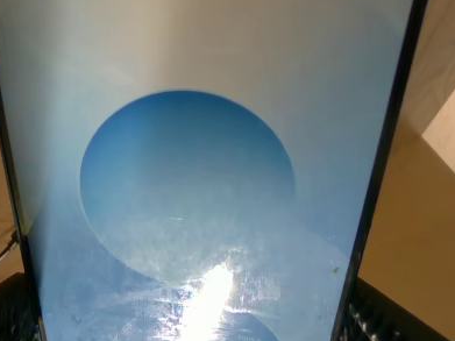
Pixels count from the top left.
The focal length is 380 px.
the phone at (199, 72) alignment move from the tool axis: 0.3 cm to the right and 5.7 cm up
